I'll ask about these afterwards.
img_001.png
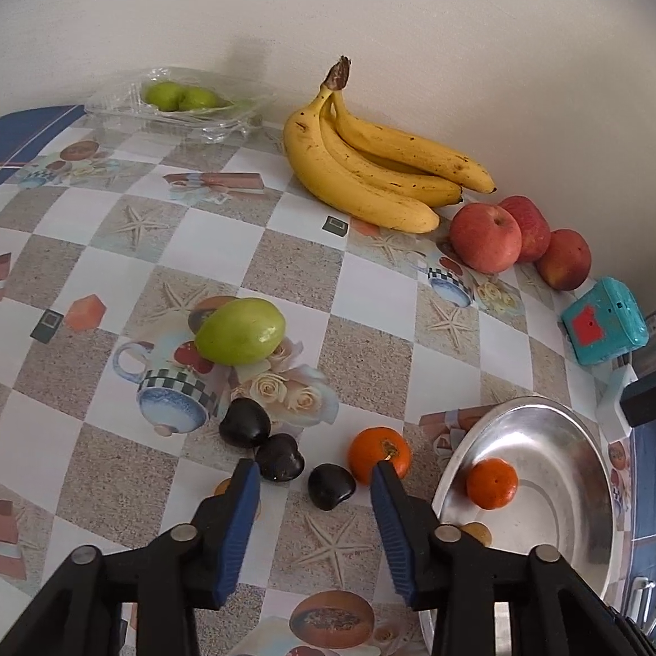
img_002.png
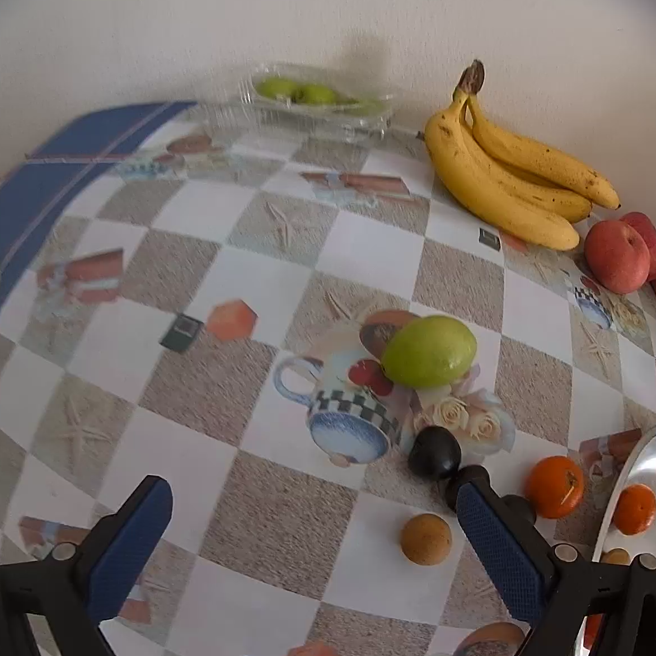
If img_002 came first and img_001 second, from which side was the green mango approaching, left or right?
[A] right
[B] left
A
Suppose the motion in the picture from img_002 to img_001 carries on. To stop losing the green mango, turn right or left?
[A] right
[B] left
B
